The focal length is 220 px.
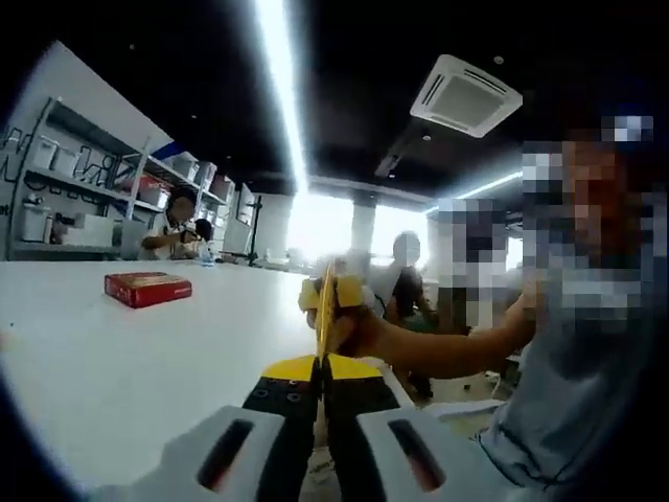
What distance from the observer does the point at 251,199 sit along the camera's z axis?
2.184 meters

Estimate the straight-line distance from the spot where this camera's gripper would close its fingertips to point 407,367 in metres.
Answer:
0.220

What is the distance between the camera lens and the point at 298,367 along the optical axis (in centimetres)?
9.7

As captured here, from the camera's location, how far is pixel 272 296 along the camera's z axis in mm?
818

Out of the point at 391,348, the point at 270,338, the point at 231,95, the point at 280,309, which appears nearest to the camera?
the point at 391,348

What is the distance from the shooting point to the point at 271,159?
3.937 meters

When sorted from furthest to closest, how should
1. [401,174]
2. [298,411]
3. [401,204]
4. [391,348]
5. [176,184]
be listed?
[401,204] → [401,174] → [176,184] → [391,348] → [298,411]

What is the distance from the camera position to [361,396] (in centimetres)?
7.2

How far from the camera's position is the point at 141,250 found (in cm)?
110.9

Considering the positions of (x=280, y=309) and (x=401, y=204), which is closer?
(x=280, y=309)

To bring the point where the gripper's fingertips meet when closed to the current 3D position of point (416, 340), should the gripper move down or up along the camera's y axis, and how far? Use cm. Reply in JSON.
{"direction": "down", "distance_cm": 7.4}

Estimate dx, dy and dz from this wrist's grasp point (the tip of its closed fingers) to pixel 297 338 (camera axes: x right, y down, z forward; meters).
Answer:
(-0.059, 0.125, 0.302)

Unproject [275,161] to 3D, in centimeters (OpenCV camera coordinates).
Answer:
(-103.2, -181.2, 402.8)

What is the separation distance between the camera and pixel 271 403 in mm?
66

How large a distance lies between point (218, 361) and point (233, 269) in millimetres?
1350

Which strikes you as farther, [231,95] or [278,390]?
[231,95]

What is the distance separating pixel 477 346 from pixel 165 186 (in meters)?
3.881

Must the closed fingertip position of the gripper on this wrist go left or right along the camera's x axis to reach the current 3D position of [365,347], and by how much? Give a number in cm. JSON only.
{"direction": "right", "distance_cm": 5.5}

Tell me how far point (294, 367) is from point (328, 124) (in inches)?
130.07

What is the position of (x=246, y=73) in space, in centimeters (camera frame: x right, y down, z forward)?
(-86.4, -190.5, 163.8)

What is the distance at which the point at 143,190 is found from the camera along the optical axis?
2124mm

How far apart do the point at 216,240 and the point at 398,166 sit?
3983mm

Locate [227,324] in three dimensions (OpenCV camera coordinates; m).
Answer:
(-0.216, 0.155, 0.424)

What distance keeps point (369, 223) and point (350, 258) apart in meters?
4.968

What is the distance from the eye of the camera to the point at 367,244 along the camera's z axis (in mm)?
5044

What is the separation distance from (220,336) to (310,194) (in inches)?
201.10
